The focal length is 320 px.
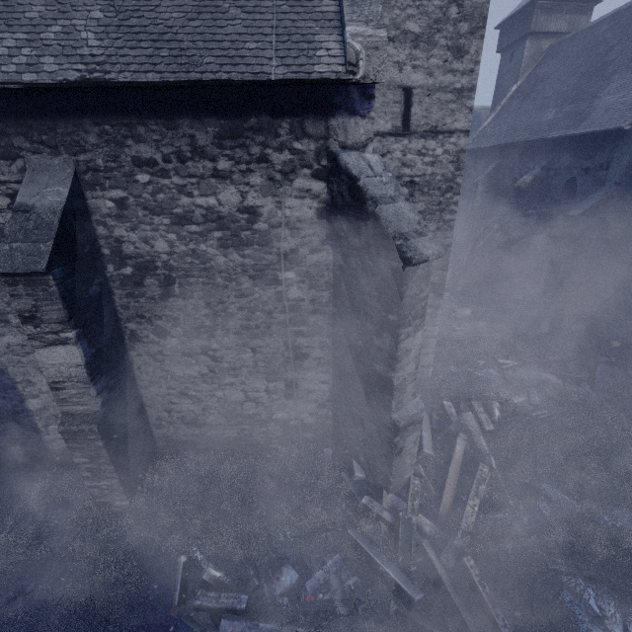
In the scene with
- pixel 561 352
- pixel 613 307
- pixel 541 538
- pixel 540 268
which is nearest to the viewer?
pixel 541 538

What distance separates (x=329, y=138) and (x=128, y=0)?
3.09 meters

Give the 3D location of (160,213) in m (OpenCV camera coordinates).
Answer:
(-2.38, -1.57, 4.84)

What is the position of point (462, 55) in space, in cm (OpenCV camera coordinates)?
(284, -504, 612)

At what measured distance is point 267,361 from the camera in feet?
19.7

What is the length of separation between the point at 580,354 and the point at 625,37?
16.3m

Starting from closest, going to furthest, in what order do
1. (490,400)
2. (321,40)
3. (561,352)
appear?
(321,40), (490,400), (561,352)

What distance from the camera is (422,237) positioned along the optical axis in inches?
163

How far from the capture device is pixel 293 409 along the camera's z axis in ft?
21.3

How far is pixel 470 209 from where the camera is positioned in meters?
21.6

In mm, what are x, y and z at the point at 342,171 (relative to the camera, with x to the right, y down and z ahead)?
(363, -2008, 4387)

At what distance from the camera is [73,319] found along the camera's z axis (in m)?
4.46

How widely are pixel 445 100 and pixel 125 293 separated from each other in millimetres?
7166

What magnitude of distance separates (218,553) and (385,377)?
3.88 metres

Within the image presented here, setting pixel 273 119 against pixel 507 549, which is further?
pixel 507 549

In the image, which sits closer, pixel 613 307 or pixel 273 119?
pixel 273 119

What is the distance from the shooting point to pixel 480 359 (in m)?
10.3

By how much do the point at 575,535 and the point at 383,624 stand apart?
3522 millimetres

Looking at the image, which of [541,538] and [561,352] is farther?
[561,352]

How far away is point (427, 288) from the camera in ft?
14.6

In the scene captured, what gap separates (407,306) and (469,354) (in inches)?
293

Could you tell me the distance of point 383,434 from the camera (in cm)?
534

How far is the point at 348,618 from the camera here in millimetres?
4254
